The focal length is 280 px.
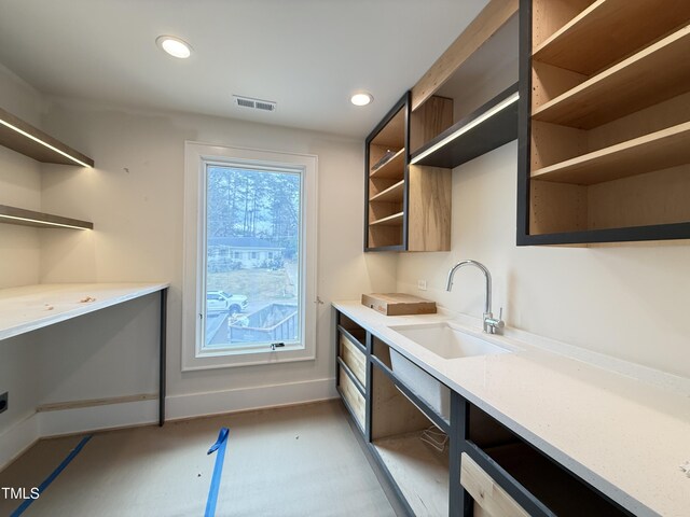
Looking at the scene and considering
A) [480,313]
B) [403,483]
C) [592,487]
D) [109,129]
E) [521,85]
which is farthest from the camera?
[109,129]

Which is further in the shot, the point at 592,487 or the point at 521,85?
the point at 521,85

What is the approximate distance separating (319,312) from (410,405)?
1071 millimetres

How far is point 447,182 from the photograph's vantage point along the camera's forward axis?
1915 millimetres

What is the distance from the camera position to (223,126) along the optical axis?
224 centimetres

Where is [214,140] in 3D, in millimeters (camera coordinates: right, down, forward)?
(-1059, -954, 2223)

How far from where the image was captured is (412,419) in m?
1.77

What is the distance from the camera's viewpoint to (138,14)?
128cm

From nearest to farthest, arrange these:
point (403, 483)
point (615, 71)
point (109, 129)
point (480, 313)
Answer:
point (615, 71)
point (403, 483)
point (480, 313)
point (109, 129)

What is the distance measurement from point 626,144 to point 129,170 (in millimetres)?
2770

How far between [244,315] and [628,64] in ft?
8.28

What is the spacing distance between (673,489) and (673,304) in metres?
0.68

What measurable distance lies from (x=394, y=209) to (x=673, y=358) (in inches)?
76.5

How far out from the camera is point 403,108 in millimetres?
1878

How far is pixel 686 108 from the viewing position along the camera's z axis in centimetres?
84

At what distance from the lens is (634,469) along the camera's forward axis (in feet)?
1.69

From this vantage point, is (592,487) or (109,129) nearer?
(592,487)

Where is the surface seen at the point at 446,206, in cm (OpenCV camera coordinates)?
(71, -36, 192)

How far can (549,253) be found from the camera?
125cm

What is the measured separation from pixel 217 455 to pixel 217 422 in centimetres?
38

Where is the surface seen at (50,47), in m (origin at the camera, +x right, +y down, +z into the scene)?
(-1.60, -1.14, 1.49)

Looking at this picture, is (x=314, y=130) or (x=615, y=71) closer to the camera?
(x=615, y=71)

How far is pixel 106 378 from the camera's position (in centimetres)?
203
